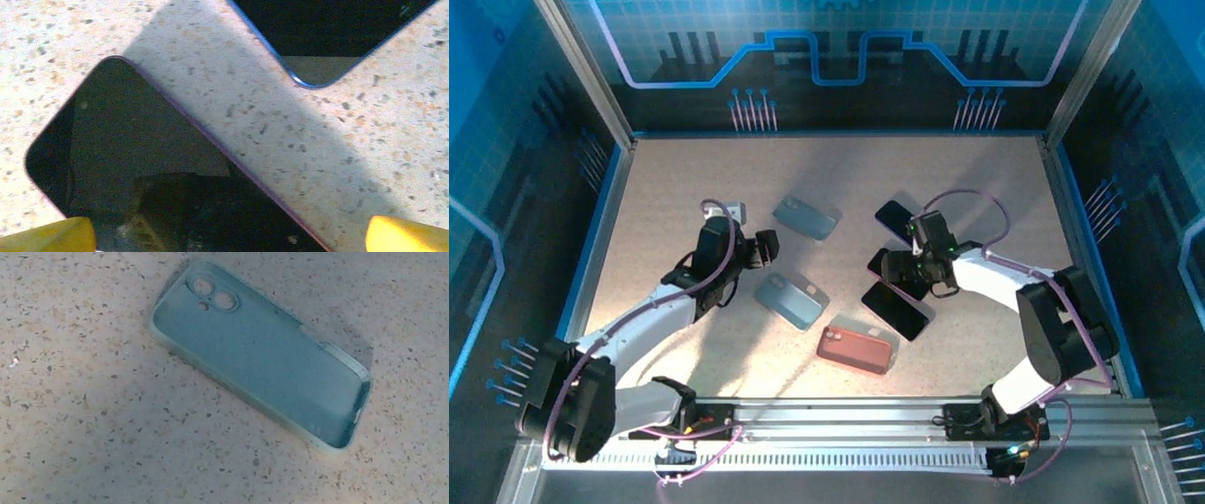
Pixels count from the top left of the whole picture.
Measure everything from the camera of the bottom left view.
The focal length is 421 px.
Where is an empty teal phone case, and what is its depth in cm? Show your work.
Position in the image: (260, 351)
Opposite edges: (165, 288), (359, 418)
Size in the image = √((359 - 165)² + (418 - 288)²) = 234 px
Physical size ≈ 15.5 cm
Distance from the camera = focal length × physical size / size in the image = 421 × 15.5 / 234 = 27.9 cm
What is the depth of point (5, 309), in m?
0.243
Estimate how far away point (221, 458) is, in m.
0.241
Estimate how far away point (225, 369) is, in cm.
26.5
